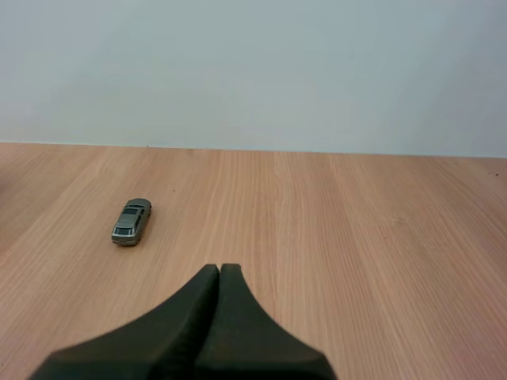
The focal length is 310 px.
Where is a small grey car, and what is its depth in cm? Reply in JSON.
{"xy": [132, 221], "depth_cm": 31.0}
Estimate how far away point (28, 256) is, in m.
0.29
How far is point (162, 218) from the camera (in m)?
0.35
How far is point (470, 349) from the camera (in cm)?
22.8
